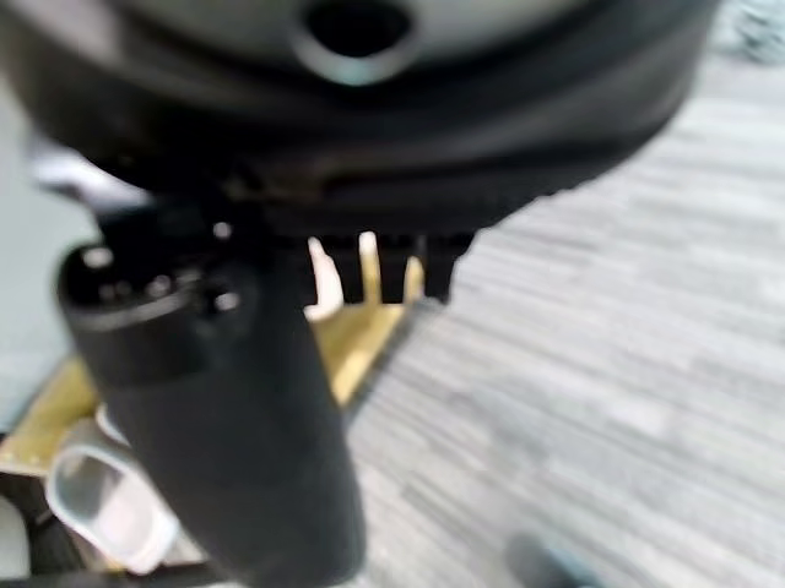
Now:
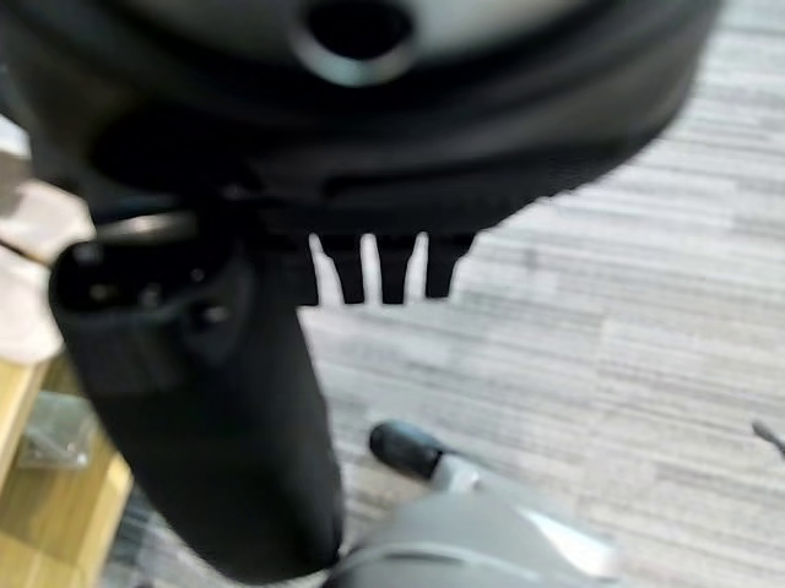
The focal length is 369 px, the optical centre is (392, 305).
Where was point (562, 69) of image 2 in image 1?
on the gripper
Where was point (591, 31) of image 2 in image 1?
on the gripper
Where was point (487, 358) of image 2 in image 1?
[719, 442]
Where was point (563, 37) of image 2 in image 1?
on the gripper
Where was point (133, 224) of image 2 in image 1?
moved
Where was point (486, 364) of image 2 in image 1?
[717, 449]
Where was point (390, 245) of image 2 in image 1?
on the gripper
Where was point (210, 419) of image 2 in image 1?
on the gripper
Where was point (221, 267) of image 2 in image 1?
on the gripper
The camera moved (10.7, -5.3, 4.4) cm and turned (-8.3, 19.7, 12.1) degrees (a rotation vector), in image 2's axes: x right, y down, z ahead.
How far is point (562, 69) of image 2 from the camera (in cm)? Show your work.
Same point in image 1: it moves with the camera, so can't triangulate
Depth: about 4.7 cm
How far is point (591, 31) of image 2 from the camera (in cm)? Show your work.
Same point in image 1: it moves with the camera, so can't triangulate
Depth: about 4.4 cm
